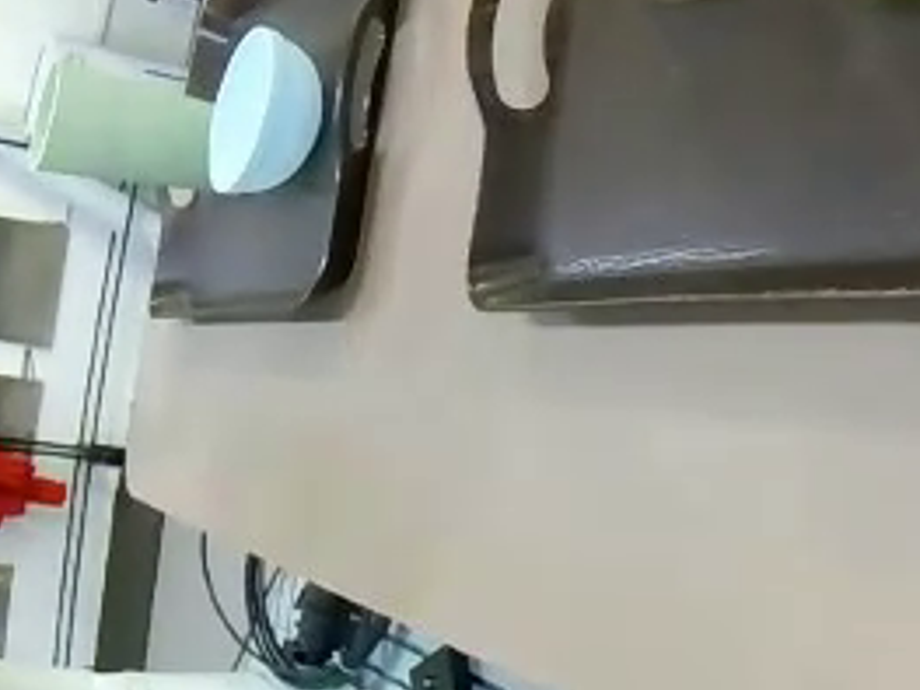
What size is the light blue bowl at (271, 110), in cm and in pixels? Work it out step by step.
Physical size ≈ 10.2 cm
Opposite edges: (252, 191), (283, 36)
Size in the image = √((283 - 252)² + (191 - 36)²) = 158 px
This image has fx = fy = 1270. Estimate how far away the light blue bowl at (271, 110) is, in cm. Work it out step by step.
Distance from the camera = focal length · physical size / size in the image = 1270 · 10.2 / 158 = 82.0 cm
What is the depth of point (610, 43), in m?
0.540
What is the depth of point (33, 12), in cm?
401.4
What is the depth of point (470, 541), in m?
0.608
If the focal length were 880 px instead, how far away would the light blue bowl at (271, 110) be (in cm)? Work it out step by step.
Distance from the camera = focal length · physical size / size in the image = 880 · 10.2 / 158 = 56.8 cm
